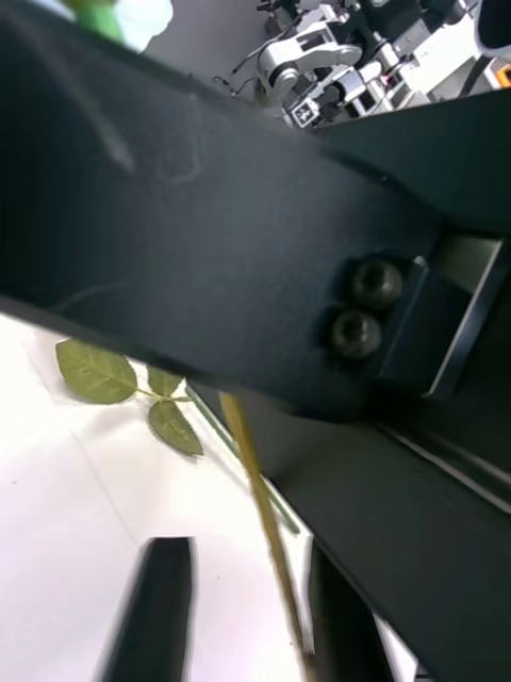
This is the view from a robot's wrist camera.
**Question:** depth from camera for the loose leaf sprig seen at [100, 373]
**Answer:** 300 mm

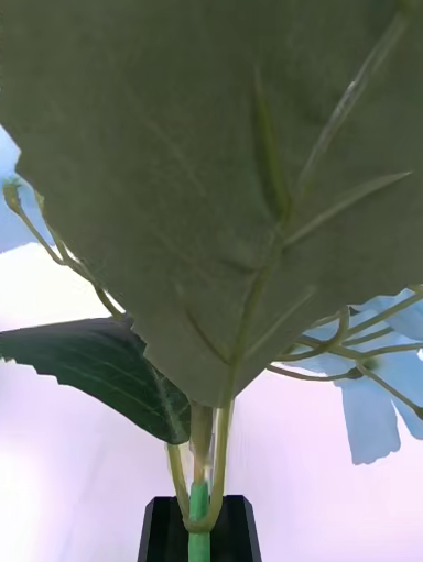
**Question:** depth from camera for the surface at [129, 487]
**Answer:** 377 mm

